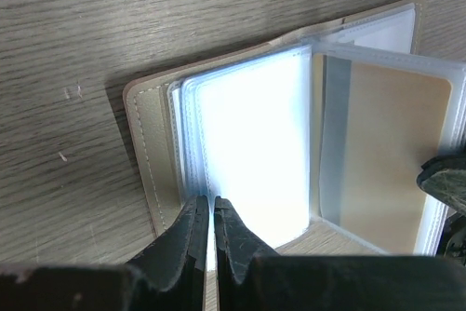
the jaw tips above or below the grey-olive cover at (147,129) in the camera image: below
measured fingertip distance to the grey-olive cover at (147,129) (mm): 41
